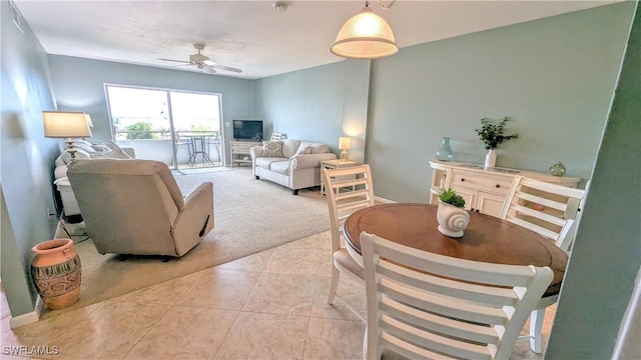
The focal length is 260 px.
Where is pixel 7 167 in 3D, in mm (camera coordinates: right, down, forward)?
(-2025, -81, 1674)

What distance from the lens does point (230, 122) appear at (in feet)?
24.0

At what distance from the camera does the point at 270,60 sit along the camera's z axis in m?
5.00

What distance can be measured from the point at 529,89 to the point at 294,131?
4.65 metres

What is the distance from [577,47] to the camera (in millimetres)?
2434

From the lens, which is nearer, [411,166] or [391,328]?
[391,328]

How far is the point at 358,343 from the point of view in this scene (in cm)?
155

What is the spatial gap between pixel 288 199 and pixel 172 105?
173 inches

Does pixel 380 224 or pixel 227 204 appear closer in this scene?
pixel 380 224

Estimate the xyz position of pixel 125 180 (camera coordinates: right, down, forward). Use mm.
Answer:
(-1489, 4, 1979)

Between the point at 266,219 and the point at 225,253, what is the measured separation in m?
0.95

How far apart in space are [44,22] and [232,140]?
4.28 meters

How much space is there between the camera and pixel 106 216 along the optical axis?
6.99 ft

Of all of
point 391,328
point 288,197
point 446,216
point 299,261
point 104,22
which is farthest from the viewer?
point 288,197

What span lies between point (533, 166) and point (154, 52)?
586cm

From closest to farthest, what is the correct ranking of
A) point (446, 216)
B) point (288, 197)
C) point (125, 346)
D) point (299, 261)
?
point (446, 216)
point (125, 346)
point (299, 261)
point (288, 197)

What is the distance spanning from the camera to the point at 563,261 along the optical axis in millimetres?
1040

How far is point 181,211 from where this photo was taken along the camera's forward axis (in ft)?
7.47

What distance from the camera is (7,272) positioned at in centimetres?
154

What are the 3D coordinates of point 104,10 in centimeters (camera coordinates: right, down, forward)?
(-231, -182, 277)

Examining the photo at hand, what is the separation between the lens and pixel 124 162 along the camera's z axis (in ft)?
6.53

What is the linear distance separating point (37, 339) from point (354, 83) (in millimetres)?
4543

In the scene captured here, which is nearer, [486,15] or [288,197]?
[486,15]
